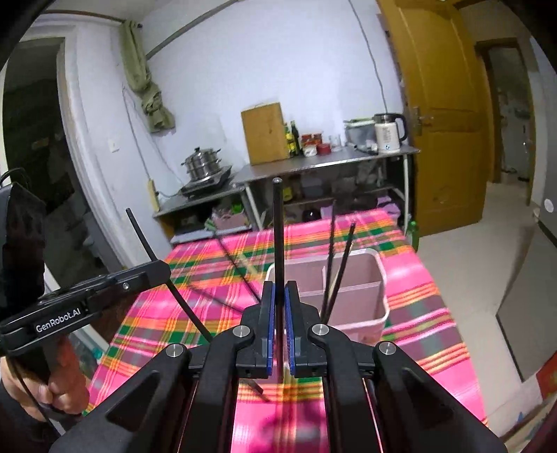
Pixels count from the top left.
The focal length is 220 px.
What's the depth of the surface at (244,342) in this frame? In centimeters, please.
Roughly 7.1 centimeters.
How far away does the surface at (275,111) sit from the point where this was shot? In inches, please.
Around 56.2 inches.
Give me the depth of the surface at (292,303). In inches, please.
Maybe 3.8 inches.
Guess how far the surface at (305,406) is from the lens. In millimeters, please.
About 221 millimeters from the camera.
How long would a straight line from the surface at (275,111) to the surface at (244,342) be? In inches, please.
Around 64.0 inches.
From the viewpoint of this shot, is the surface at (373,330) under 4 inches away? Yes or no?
No
